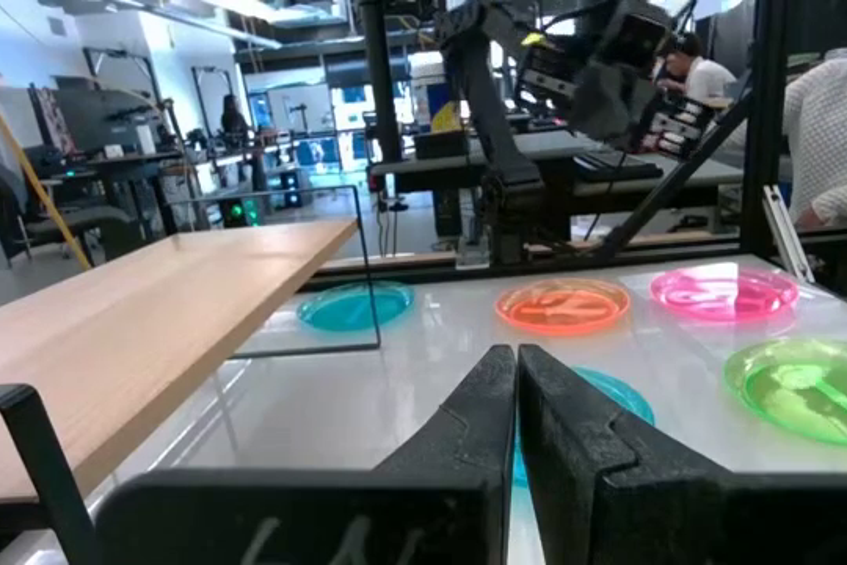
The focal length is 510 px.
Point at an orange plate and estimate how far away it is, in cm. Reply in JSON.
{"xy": [560, 306], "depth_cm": 60.6}
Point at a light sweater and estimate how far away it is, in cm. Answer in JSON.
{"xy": [846, 126], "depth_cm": 107.1}
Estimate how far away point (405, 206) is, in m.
1.15
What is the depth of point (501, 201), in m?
0.73
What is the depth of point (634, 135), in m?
0.47
